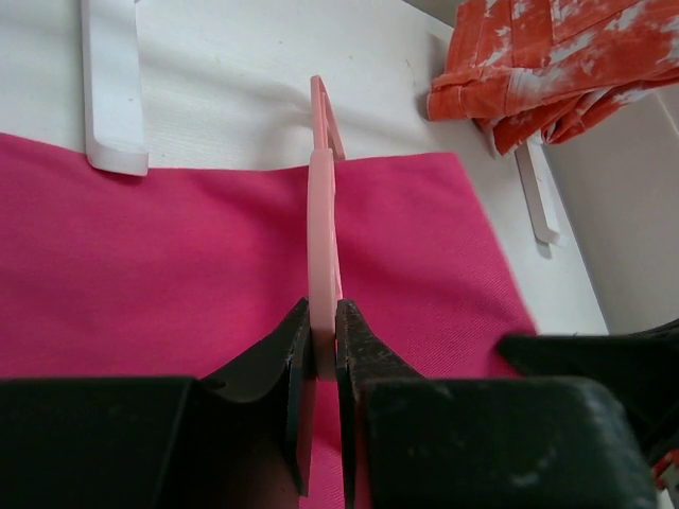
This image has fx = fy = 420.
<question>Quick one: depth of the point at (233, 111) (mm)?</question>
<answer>Around 326 mm.</answer>
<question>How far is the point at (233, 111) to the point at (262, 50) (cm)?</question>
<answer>Around 8 cm.</answer>
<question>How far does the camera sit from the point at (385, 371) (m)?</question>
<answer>Around 0.08 m.</answer>
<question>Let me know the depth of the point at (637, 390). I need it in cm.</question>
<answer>Around 21 cm.</answer>
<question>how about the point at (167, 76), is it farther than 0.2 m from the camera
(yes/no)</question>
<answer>Yes.</answer>
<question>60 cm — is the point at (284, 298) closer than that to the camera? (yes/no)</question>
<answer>Yes.</answer>
